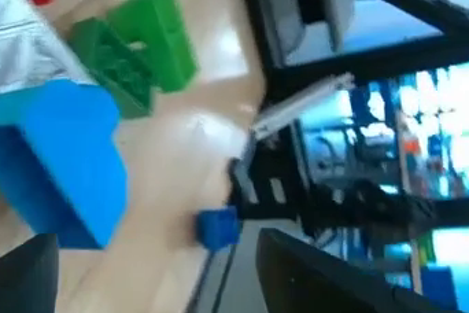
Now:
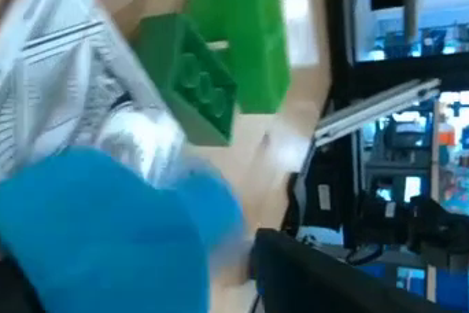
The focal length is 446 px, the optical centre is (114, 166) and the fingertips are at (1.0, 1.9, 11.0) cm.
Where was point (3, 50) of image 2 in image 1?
out of view
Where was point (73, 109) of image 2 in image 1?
[21, 73]
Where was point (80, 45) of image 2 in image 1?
[22, 34]
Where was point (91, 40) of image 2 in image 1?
[30, 31]
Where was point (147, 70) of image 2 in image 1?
[77, 57]
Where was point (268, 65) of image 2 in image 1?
[174, 56]
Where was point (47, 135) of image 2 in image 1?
[3, 87]
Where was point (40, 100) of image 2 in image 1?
out of view
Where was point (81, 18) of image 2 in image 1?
[22, 17]
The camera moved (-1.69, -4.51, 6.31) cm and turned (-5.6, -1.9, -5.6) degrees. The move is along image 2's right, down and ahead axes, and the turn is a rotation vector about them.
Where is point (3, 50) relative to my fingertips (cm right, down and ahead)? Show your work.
In image 1: out of view, so can't triangulate
Depth ≈ 10.3 cm
Right of the camera = (x - centre x) · depth / focal length = (3 - 114) · 10.3 / 446 = -2.6 cm
Down from the camera = (y - centre y) · depth / focal length = (50 - 166) · 10.3 / 446 = -2.7 cm
From the fingertips = (right, down, depth) - fingertips = (-2.6, -2.7, 10.3) - (1.0, 1.9, 11.0) = (-3.6, -4.6, -0.7) cm
Between the fingers? no
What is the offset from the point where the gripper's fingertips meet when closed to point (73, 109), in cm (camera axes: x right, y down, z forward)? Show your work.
In image 1: (21, 73)
Lens distortion: small
Corrected for the turn = (21, 73) rotated by (5.6, 1.9, 5.6) degrees = (46, 19)
Parallax in y = 19 - 109 = -90 px
Pixels from centre = 19 - 166 = -147 px
Depth = (focal length · move down - pixels from centre · move ahead) / parallax = (446 · (-4.51) - (-147) · 6.31) / (-90) = (-2011.46 - (-927.57)) / (-90) = -1083.89 / (-90) = 12.0 cm
Right of the camera = (x - centre x) · depth / focal length = (73 - 114) · 12.0 / 446 = -1.1 cm
Down from the camera = (y - centre y) · depth / focal length = (109 - 166) · 12.0 / 446 = -1.5 cm
From the fingertips = (right, down, depth) - fingertips = (-1.1, -1.5, 12.0) - (1.0, 1.9, 11.0) = (-2.1, -3.4, 1.0) cm
Between the fingers? no
